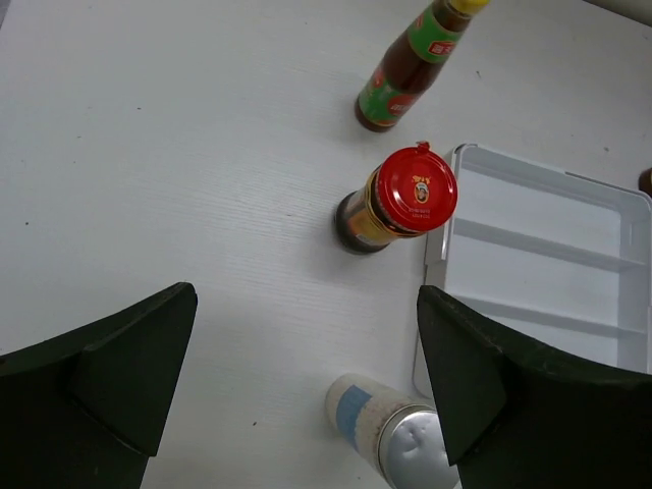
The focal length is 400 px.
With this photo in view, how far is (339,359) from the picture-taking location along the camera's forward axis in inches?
15.79

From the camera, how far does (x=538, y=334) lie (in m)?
0.453

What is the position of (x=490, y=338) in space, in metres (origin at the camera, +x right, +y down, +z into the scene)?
(0.040, 0.021, 0.092)

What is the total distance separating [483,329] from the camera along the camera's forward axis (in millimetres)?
98

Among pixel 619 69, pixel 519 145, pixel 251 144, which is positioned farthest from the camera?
pixel 619 69

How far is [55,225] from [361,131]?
1.047 ft

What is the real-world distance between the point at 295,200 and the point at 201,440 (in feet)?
0.807

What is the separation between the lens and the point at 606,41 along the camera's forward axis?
559mm

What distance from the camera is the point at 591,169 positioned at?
0.517 metres

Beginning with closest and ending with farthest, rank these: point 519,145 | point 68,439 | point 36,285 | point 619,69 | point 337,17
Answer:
1. point 68,439
2. point 36,285
3. point 337,17
4. point 519,145
5. point 619,69

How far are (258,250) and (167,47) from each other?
0.760 feet

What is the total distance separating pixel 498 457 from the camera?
82 millimetres

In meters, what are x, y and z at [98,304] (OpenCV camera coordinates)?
(-0.199, 0.050, 0.359)

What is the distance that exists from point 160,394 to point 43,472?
4.8 cm

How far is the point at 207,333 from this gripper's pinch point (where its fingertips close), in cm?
25.6

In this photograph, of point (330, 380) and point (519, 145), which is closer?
point (330, 380)

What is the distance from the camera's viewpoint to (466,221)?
0.424 metres

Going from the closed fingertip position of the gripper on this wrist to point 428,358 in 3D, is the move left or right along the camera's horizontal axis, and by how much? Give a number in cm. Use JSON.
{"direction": "right", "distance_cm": 4.3}

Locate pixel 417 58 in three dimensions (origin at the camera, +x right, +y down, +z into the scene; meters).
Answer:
(0.083, -0.158, 0.332)

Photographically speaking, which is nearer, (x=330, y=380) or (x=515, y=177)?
(x=330, y=380)

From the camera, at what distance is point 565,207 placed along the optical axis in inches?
19.22

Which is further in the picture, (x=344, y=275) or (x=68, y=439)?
(x=344, y=275)

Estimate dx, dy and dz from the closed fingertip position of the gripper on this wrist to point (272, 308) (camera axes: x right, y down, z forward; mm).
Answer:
(-40, 42, 244)

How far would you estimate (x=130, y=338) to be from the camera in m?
0.102

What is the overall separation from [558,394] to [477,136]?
47.7cm

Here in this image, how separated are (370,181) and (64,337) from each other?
256 millimetres

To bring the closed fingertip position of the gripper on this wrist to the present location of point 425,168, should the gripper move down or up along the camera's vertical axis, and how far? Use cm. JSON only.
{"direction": "up", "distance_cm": 7.7}
